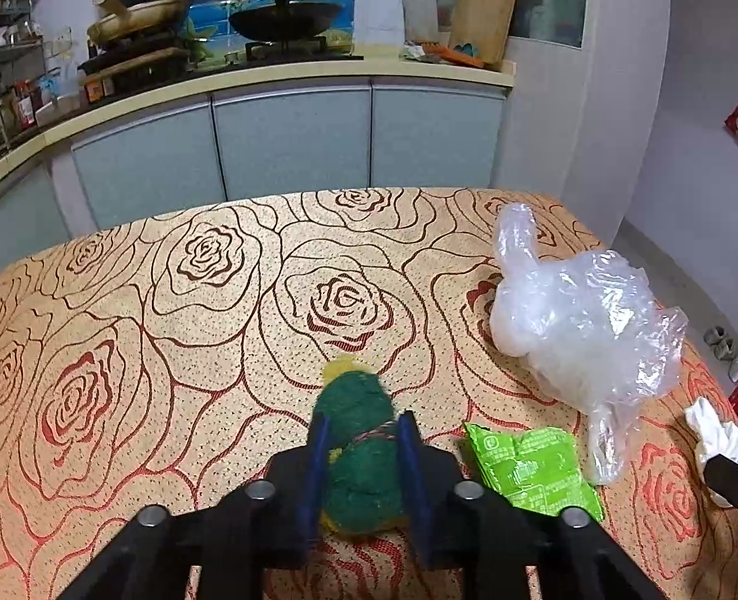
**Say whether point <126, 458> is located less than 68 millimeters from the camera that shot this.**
no

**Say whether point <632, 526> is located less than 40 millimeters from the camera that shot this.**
no

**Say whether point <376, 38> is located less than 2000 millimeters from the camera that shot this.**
yes

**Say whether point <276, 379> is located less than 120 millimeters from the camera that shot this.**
no

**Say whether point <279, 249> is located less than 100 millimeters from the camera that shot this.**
no

